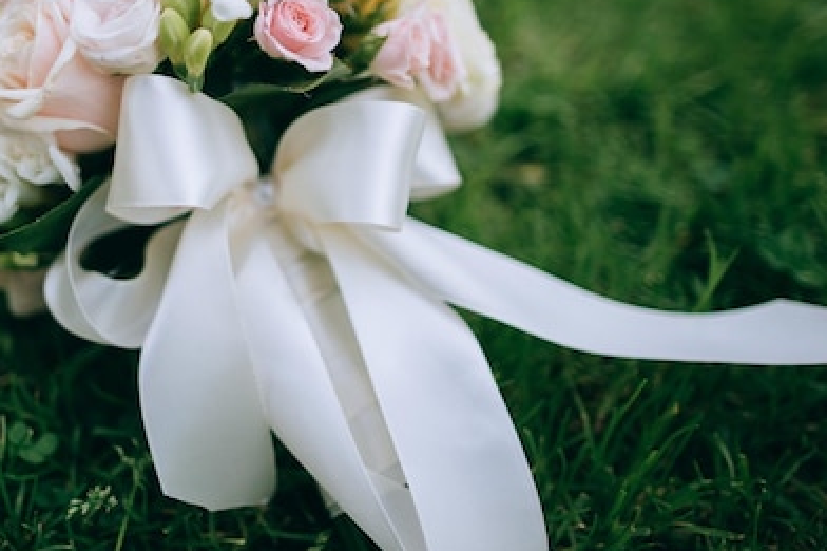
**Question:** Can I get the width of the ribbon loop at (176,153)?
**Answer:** 0.050 metres

